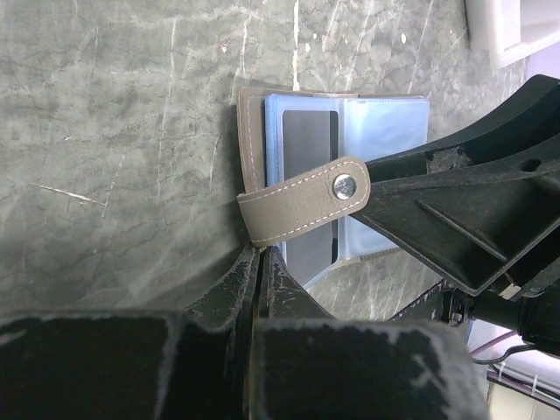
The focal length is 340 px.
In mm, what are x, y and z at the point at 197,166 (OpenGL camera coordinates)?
(-33, 18, -137)

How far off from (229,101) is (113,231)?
0.228 feet

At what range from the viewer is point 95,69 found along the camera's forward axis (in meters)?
0.11

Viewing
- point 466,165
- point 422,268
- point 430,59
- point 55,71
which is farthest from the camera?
point 422,268

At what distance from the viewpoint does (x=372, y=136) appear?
0.656ft

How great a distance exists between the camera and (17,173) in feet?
0.31

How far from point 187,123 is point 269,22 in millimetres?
64

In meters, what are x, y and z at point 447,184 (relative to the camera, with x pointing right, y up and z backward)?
(0.076, 0.013, -0.154)

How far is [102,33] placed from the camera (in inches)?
4.16

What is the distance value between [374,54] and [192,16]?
0.14 m

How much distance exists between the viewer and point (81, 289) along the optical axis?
0.11 m

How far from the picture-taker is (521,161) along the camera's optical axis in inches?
5.76

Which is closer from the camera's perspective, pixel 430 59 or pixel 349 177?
pixel 349 177

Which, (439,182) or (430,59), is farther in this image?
(430,59)

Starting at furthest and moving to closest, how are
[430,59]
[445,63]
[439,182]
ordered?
[445,63], [430,59], [439,182]

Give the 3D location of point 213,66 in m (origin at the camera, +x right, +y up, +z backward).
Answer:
(-0.026, 0.058, -0.136)

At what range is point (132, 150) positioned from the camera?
11.7cm

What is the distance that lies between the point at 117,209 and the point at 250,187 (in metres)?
0.05

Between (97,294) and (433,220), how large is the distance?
14.8 centimetres

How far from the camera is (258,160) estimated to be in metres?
0.14

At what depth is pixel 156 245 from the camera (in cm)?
12.9

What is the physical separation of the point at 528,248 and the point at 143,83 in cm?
17.4
